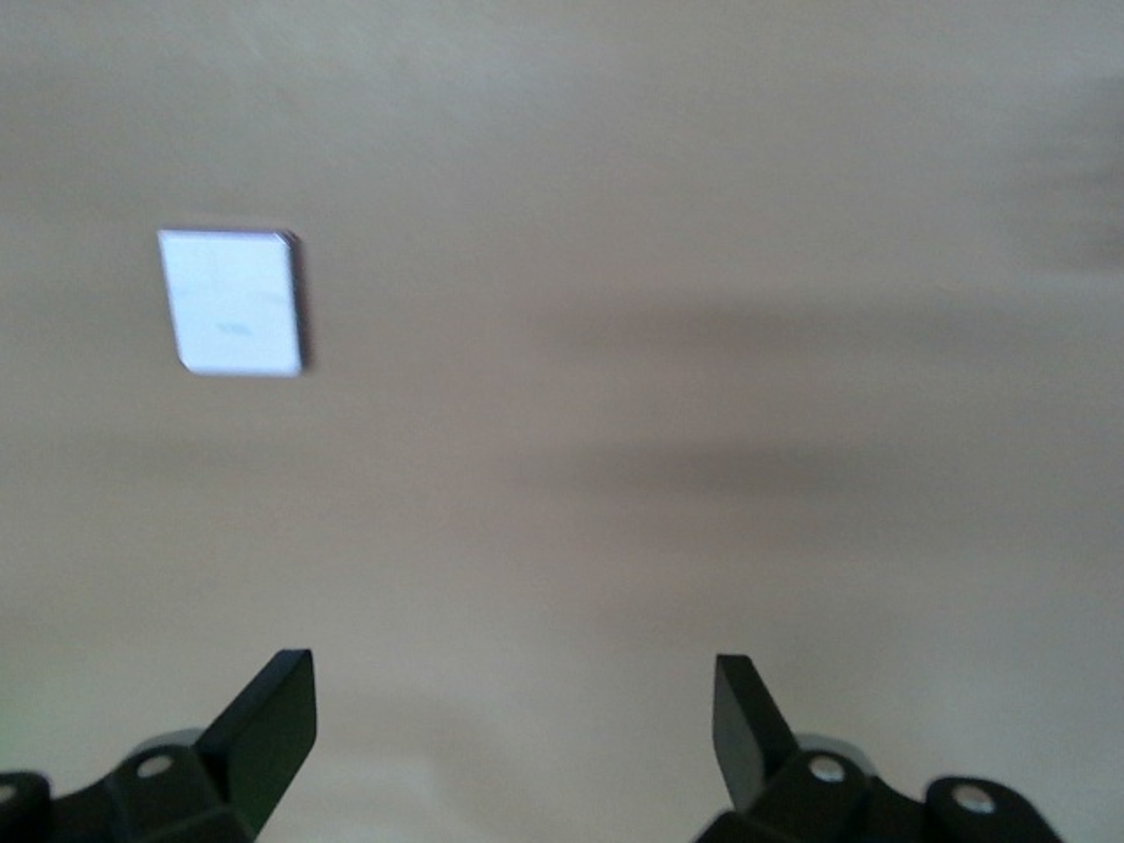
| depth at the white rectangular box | 16.1 in |
